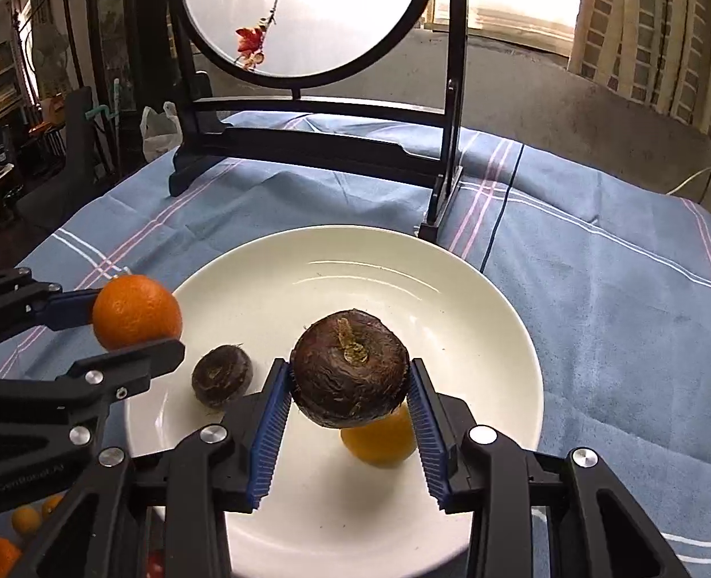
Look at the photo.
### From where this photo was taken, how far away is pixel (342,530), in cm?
15.2 centimetres

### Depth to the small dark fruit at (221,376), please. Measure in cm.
19.6 centimetres

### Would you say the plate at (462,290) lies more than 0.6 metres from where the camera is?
No

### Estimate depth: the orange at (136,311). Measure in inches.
5.2 inches

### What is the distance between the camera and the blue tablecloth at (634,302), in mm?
255 millimetres

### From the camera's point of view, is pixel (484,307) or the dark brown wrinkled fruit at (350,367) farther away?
Pixel (484,307)

